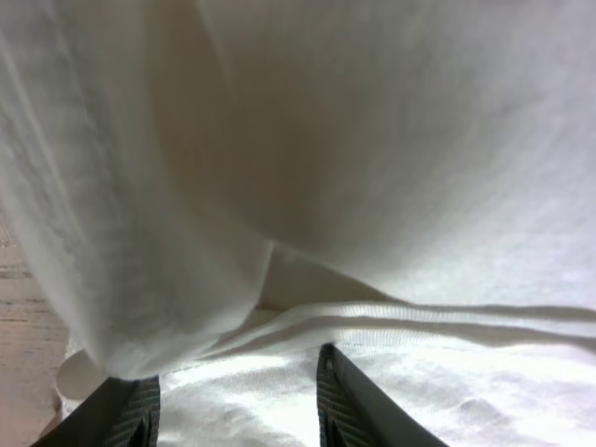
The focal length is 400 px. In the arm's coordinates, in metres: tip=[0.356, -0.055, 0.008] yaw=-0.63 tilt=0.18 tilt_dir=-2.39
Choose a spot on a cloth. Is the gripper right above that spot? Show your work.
Cloth: pixel (287, 157)
Where the gripper would land: (239, 345)
Error right in the picture ≈ 0.008 m
Error up in the picture ≈ 0.048 m
Picture right, in the arm's axes = (cos(yaw), sin(yaw)) = (cos(-0.63), sin(-0.63)) = (0.808, -0.589)
Picture up, in the arm's axes = (-sin(yaw), cos(yaw)) = (0.589, 0.808)
Move = error right * picture right + error up * picture up = 0.008 * (0.808, -0.589) + 0.048 * (0.589, 0.808) = (0.035, 0.034) m
Target = tip + move = (0.356, -0.055) + (0.035, 0.034) = (0.391, -0.021) m
Length of the move = sqrt(0.035^2 + 0.034^2) = 0.049 m
Lined up (within 0.02 m)? 0.049 >= 0.02, so no
